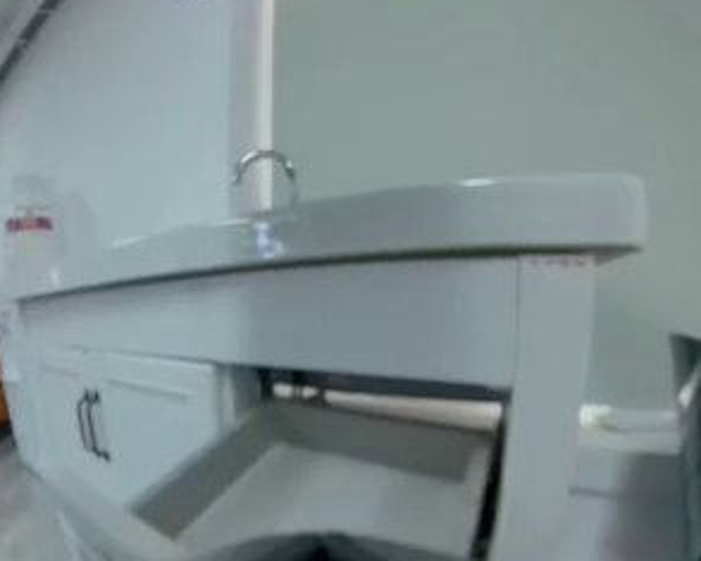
> Is the white counter at (361, 225) out past 0.4 m from the camera?
A: Yes
B: No
B
> Is the drawer at (337, 464) out past 0.8 m from the camera?
A: Yes
B: No
B
> Is the point at (51, 416) out past 0.2 m from the camera?
A: No
B: Yes
B
> Is the tap at (289, 170) out past 0.4 m from the camera?
A: No
B: Yes
B
> Is the point at (556, 91) out past 0.45 m from the camera?
A: Yes
B: No
A
> Is the point at (582, 385) out past 0.16 m from the camera?
A: No
B: Yes
B
> What's the depth of the point at (585, 354) in this frame?
A: 0.765 m
B: 0.408 m
C: 0.218 m
D: 1.434 m
C
